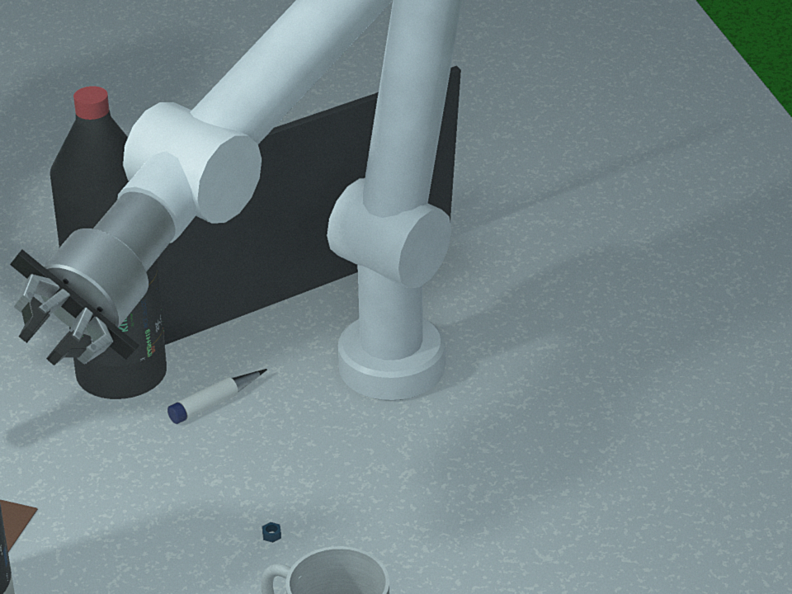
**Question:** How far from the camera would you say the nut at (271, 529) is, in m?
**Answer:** 1.96

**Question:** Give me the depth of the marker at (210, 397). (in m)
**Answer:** 2.09

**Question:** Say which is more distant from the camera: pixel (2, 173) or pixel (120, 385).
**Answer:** pixel (2, 173)

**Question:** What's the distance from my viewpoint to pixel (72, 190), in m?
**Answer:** 1.98

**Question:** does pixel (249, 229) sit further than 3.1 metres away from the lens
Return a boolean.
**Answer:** false

